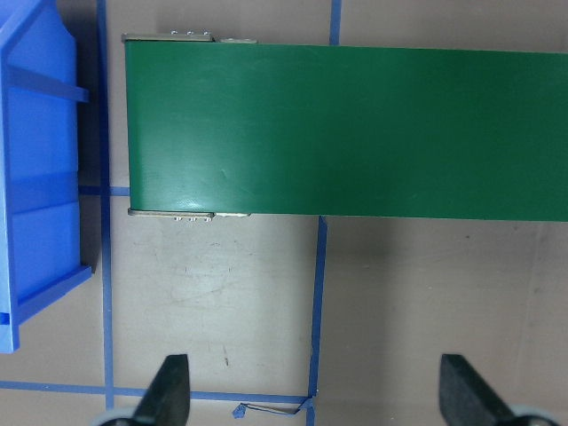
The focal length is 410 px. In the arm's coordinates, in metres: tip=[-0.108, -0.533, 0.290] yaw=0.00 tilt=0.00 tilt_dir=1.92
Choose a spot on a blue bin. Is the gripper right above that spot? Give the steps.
Blue bin: at (35, 177)
Going straight down, the gripper lands at: (300, 237)
Error right in the picture ≈ -0.236 m
Error up in the picture ≈ 0.073 m
Picture right, in the arm's axes = (cos(yaw), sin(yaw)) = (cos(0.00), sin(0.00)) = (1.000, 0.000)
Picture up, in the arm's axes = (-sin(yaw), cos(yaw)) = (0.000, 1.000)
Move = error right × picture right + error up × picture up = -0.236 × (1.000, 0.000) + 0.073 × (0.000, 1.000) = (-0.236, 0.073) m
Goal = tip + move = (-0.108, -0.533) + (-0.236, 0.073) = (-0.344, -0.460) m
Length of the move = √((-0.236)² + 0.073²) = 0.247 m
Lined up (within 0.02 m)? 0.247 ≥ 0.02, so no
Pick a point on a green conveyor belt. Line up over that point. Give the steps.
Green conveyor belt: at (355, 133)
Going straight down, the gripper lands at: (300, 237)
Error right in the picture ≈ 0.050 m
Error up in the picture ≈ 0.106 m
Picture right, in the arm's axes = (cos(yaw), sin(yaw)) = (cos(0.00), sin(0.00)) = (1.000, 0.000)
Picture up, in the arm's axes = (-sin(yaw), cos(yaw)) = (0.000, 1.000)
Move = error right × picture right + error up × picture up = 0.050 × (1.000, 0.000) + 0.106 × (0.000, 1.000) = (0.050, 0.106) m
Goal = tip + move = (-0.108, -0.533) + (0.050, 0.106) = (-0.058, -0.427) m
Length of the move = √(0.050² + 0.106²) = 0.117 m
Lined up already (within 0.02 m)? 0.117 ≥ 0.02, so no
